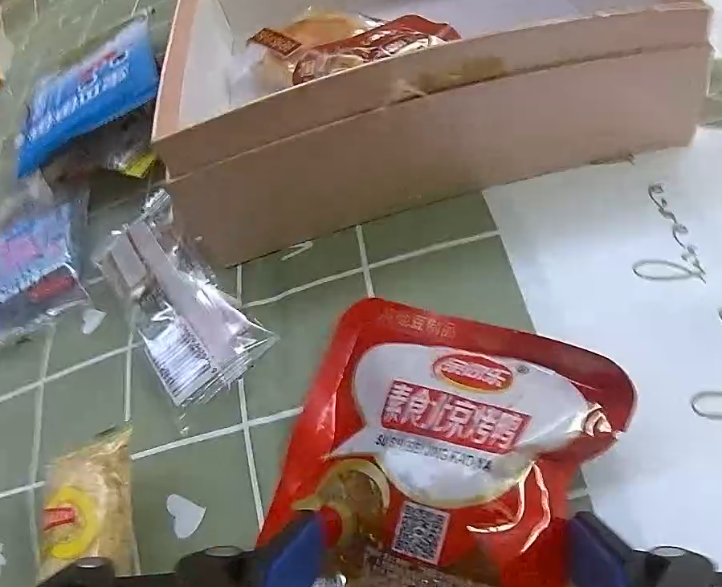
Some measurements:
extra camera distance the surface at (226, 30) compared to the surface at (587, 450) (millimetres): 196
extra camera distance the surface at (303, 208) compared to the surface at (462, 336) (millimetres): 65
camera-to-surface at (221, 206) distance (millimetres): 215
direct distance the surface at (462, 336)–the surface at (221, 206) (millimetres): 107
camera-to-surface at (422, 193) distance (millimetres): 224
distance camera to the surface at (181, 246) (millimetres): 247
